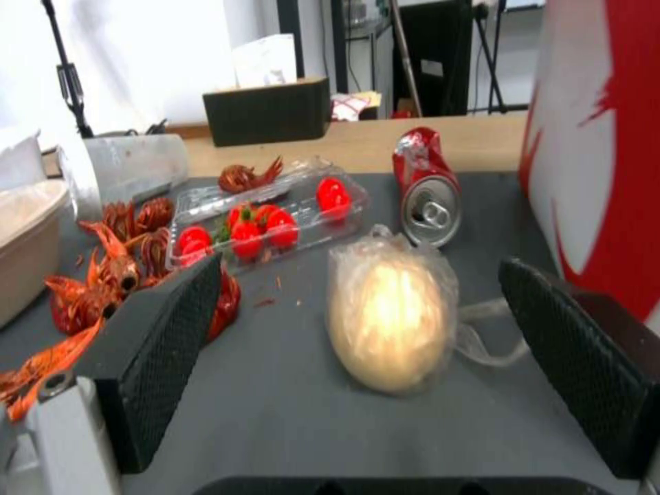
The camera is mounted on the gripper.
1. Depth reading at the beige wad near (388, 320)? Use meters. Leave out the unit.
0.194
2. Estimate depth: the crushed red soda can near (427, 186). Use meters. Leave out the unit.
0.301
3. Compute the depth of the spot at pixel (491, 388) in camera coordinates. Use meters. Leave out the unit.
0.202
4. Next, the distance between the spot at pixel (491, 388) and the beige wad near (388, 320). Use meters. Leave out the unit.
0.072
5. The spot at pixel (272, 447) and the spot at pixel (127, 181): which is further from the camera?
spot at pixel (127, 181)
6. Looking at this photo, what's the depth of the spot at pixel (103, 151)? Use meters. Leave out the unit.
0.423
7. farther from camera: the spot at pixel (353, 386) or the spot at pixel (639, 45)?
spot at pixel (353, 386)
